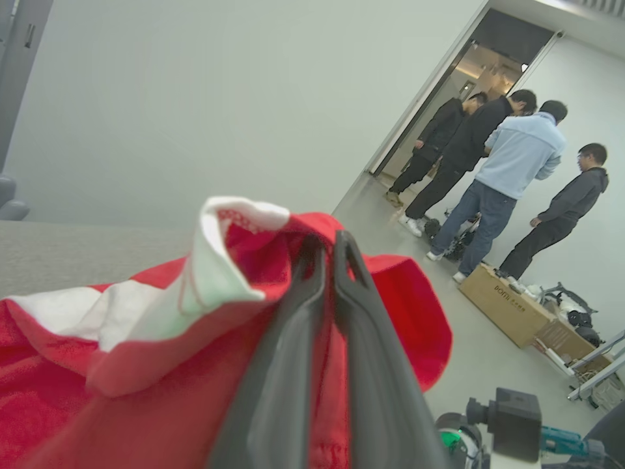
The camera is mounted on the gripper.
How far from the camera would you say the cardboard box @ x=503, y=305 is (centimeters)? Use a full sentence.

Looking through the camera, the cardboard box @ x=503, y=305 is about 266.8 cm away.

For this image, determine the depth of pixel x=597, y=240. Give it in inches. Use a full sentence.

Relative to the camera, pixel x=597, y=240 sits at a depth of 118.0 in.

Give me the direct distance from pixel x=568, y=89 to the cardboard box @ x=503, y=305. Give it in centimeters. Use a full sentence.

The real-world distance between pixel x=568, y=89 and the cardboard box @ x=503, y=305 is approximately 244.7 cm.

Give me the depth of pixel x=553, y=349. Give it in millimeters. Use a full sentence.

Pixel x=553, y=349 lies at roughly 2769 mm from the camera.

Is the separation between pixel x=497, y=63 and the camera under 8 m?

yes

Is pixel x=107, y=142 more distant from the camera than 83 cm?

no

